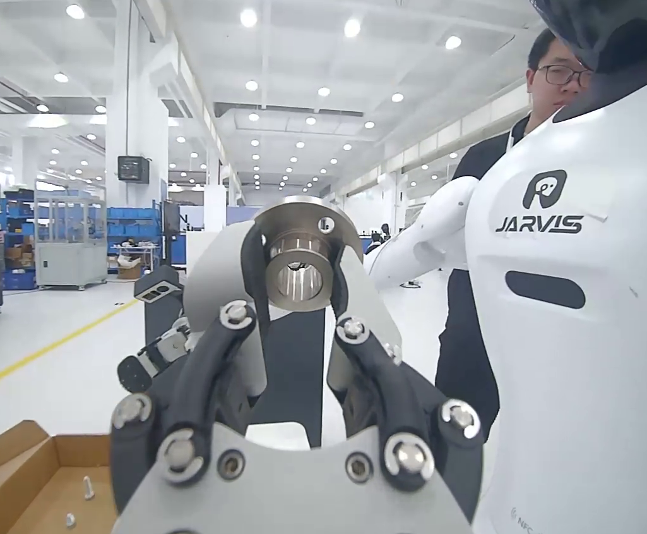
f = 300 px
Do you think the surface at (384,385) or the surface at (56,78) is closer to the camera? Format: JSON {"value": "surface at (384,385)"}
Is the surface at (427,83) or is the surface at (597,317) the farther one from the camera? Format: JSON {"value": "surface at (427,83)"}
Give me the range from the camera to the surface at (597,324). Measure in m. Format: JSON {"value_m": 0.21}
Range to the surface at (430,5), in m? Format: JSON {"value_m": 4.73}
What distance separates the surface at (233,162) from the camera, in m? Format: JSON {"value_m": 8.32}
